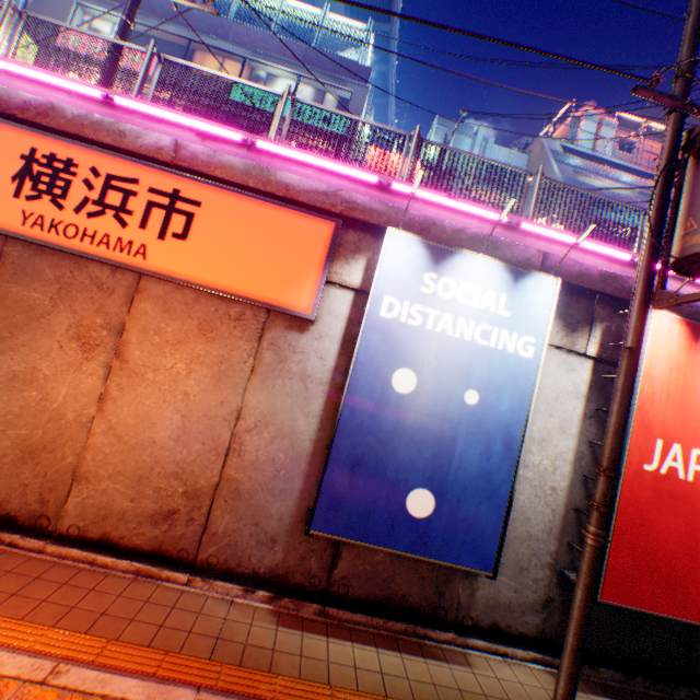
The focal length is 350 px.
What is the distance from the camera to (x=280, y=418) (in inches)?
213

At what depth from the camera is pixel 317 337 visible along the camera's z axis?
18.2 ft

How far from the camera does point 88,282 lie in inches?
209

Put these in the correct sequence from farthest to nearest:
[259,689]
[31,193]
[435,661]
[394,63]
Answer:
1. [394,63]
2. [31,193]
3. [435,661]
4. [259,689]

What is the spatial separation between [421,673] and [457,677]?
524 millimetres

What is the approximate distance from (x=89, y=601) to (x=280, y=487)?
8.42ft

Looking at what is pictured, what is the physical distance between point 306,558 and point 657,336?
6.30 metres

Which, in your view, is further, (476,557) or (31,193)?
(31,193)

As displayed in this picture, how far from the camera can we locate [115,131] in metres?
5.30

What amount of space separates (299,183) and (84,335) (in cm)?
399

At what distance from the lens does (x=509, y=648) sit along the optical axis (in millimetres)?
5312

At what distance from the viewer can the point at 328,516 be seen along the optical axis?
4.71 metres

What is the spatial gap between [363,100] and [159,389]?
18.2 metres

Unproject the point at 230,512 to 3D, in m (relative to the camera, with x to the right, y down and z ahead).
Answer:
(-1.79, 2.43, 5.24)

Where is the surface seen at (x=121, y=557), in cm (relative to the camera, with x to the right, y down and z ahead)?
(-325, 296, 499)

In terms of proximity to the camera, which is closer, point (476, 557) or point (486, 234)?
point (476, 557)

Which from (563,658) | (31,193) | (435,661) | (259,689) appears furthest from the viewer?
(31,193)

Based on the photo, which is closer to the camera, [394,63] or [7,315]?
[7,315]

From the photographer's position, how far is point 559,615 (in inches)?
219

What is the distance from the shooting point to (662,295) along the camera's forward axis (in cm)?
421

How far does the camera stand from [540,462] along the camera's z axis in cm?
572

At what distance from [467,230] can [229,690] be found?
6631 millimetres

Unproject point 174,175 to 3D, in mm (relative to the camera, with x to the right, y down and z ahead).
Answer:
(-2700, -2683, 5383)
